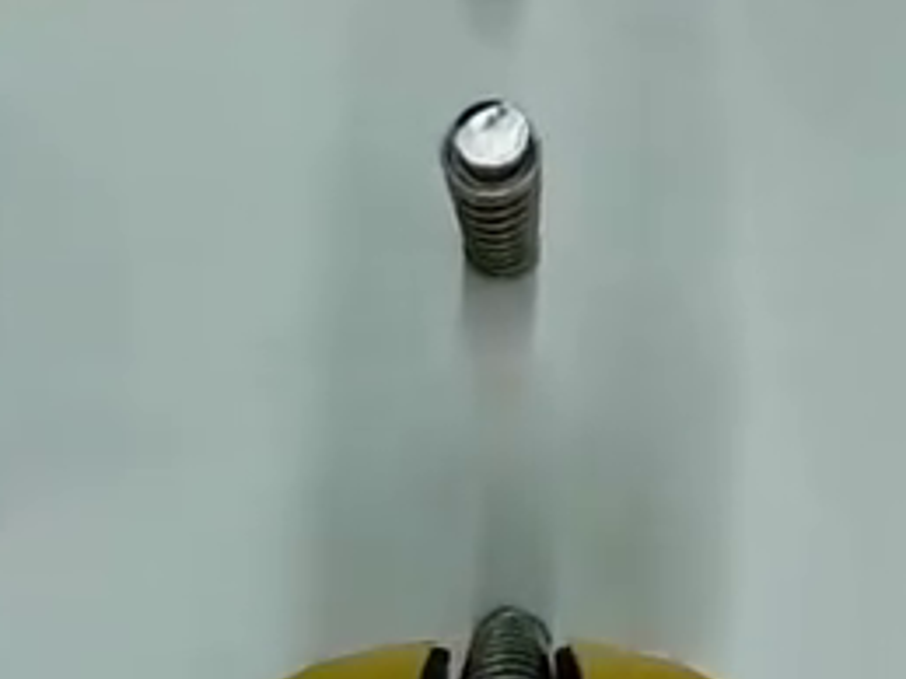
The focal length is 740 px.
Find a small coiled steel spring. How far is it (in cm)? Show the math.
Position in the image: (494, 155)
Opposite edges: (449, 189), (540, 189)
Apparent span = 540 - 449 = 91 px
Real span ≈ 1.4 cm
Depth = focal length × real span / apparent span = 740 × 1.4 / 91 = 11.4 cm
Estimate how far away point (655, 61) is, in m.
0.173
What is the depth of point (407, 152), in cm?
17.0
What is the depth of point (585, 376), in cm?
15.8
